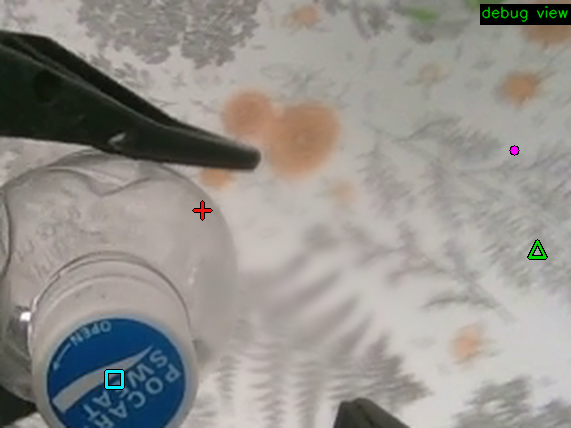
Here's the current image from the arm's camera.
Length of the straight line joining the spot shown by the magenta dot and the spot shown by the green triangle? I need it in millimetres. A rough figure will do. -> Estimated: 53 millimetres.
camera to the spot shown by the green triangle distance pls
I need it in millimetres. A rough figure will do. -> Close to 420 millimetres.
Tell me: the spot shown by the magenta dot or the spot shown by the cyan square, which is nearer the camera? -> Closer: the spot shown by the cyan square
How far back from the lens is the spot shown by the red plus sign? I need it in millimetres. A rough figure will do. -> 196 millimetres, roughly.
